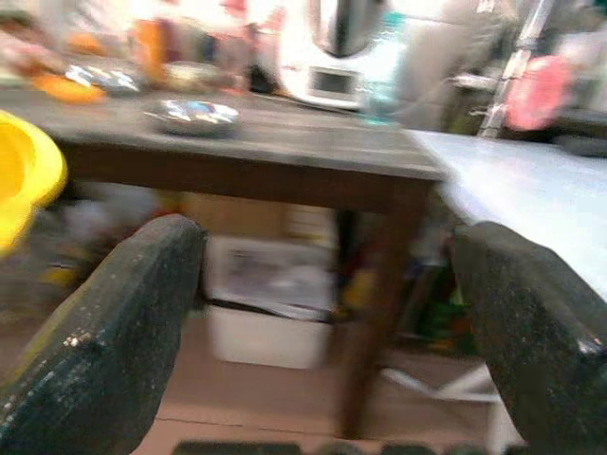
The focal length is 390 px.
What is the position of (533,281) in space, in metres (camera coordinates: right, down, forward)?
(0.042, 0.011, 0.070)

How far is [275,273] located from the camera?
3.478 feet

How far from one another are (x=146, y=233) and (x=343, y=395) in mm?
917

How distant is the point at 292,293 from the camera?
1004 millimetres

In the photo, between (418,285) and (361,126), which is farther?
(418,285)

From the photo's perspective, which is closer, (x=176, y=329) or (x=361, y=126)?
(x=176, y=329)

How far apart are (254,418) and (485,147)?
833mm

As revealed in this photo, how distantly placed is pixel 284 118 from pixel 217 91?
0.298 metres

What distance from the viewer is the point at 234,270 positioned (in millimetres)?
1057

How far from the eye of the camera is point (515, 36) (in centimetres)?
93.2

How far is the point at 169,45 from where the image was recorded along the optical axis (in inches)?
41.19

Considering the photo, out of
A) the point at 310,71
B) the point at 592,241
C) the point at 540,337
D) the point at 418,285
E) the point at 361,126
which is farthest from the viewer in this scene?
the point at 418,285

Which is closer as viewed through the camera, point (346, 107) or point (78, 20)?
point (346, 107)

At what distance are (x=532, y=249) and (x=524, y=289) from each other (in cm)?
1.1

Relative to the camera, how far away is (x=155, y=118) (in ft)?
1.924

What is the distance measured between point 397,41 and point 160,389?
2.806ft

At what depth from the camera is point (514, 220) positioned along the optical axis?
1.436ft

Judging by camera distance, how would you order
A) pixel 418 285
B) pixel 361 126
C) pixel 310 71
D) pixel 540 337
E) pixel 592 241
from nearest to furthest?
1. pixel 540 337
2. pixel 592 241
3. pixel 361 126
4. pixel 310 71
5. pixel 418 285

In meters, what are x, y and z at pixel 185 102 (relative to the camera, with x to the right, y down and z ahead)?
(-0.209, -0.211, 0.682)

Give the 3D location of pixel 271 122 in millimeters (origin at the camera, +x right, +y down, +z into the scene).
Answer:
(-62, -194, 758)

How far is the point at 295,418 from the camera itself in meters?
0.967

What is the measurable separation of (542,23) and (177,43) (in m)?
0.892

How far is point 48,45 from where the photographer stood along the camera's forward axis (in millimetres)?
1104
